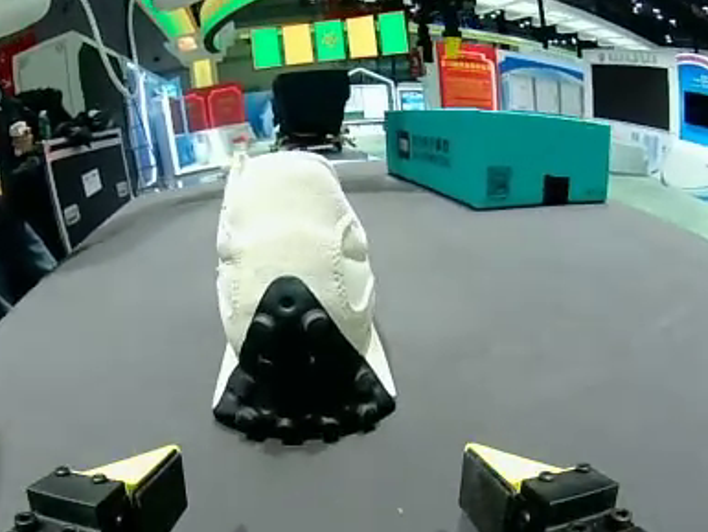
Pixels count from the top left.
So which is further, the spot at (70, 161) or the spot at (365, 37)?
Answer: The spot at (365, 37)
Range to the spot at (195, 194)? Report lengths in meters.
Answer: 0.837 meters
Find the distance between the spot at (591, 293) and the camera. Report lengths in meters.
Answer: 0.286 meters
